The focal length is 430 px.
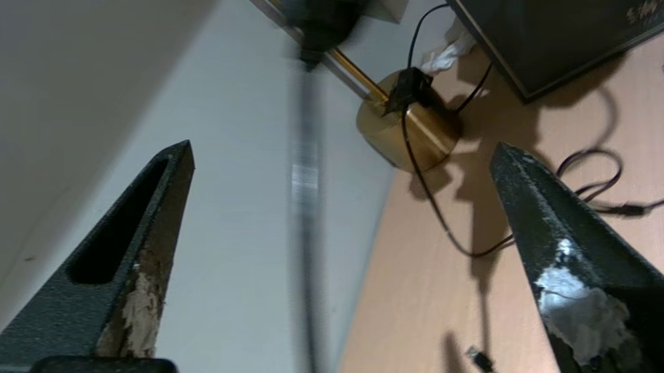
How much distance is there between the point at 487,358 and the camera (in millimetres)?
441

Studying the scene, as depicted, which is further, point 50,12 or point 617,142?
point 617,142

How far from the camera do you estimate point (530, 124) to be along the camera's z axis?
0.562 meters

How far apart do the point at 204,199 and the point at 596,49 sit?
1.588 feet

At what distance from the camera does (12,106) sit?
36.1cm

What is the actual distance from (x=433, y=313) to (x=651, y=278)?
0.461 meters

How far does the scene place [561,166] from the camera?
49.5cm

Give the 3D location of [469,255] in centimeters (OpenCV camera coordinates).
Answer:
(15.9, 8.1, 52.0)

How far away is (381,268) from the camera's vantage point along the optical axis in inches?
24.25

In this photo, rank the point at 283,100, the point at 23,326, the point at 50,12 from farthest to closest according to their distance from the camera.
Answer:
the point at 283,100
the point at 50,12
the point at 23,326

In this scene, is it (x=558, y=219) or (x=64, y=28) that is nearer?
(x=558, y=219)

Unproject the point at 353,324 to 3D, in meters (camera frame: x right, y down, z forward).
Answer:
(0.028, 0.186, 0.593)

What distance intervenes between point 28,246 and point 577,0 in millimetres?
592

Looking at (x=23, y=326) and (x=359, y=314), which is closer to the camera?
(x=23, y=326)

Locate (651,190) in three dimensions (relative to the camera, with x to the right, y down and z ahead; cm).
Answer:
(29.7, 0.3, 42.0)

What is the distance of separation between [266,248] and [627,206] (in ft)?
1.233

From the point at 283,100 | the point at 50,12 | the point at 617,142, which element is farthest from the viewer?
the point at 283,100

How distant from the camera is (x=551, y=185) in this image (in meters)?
0.100

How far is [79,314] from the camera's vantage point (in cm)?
6.8

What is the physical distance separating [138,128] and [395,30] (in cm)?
52.4

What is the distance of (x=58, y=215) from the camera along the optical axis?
14.70 inches

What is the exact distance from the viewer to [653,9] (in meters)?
0.478

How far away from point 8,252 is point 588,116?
1.975 feet
